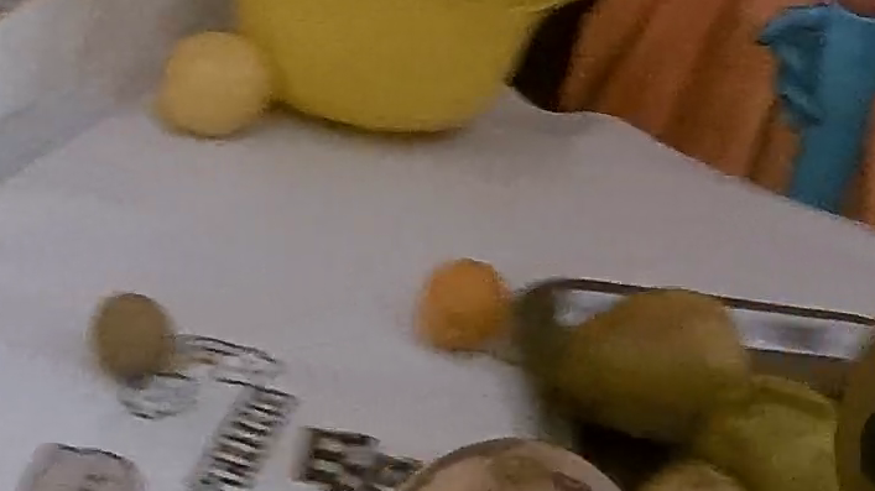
Width across the small orange near (468, 303), please. In inches, please. Digits only.
Answer: 1.4
Find which of the small orange near (468, 303) and the yellow bowl lies farther from the camera.
Answer: yellow bowl
Not the pixel distance, the real one: how far is the yellow bowl near (358, 52) from the small orange near (468, 303), in inches? Digits only.
Answer: 7.9
